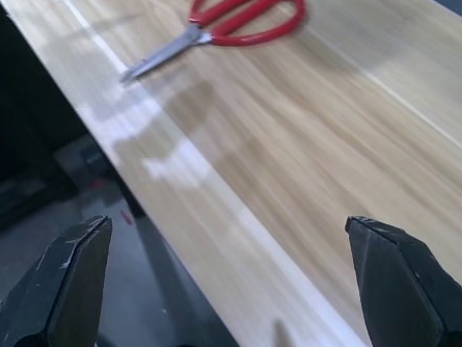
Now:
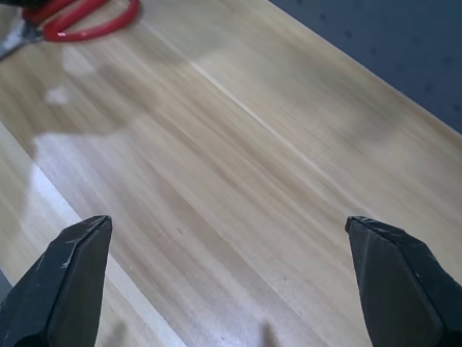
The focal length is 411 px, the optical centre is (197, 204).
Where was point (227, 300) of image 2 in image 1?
hidden
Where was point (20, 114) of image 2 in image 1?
[193, 118]
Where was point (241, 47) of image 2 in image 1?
[418, 56]
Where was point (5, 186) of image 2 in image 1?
[185, 189]
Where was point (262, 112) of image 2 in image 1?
[449, 127]
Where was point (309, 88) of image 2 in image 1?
out of view
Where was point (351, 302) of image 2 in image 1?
out of view
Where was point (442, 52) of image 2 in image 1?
out of view
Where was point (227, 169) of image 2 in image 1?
[416, 187]
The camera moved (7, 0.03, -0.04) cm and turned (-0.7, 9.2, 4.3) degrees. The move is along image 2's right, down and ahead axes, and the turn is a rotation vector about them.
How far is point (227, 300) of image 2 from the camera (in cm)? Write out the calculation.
Match in image 1: hidden, so can't triangulate
Depth ≈ 22.0 cm
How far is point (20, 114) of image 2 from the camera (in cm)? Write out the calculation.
Match in image 1: (193, 118)
Lens distortion: small
Without the rotation = (193, 118) rotated by (0.7, -9.2, -4.3) degrees = (119, 114)
Shift in x = 119 − 20 = 99 px
Pixels from centre = 119 − 197 = -78 px
Depth = (focal length × move right − pixels from centre × move ahead) / shift = (411 × 7 − (-78) × (-0.04)) / 99 = (2877 − 3.12) / 99 = 2873.88 / 99 = 29.0 cm
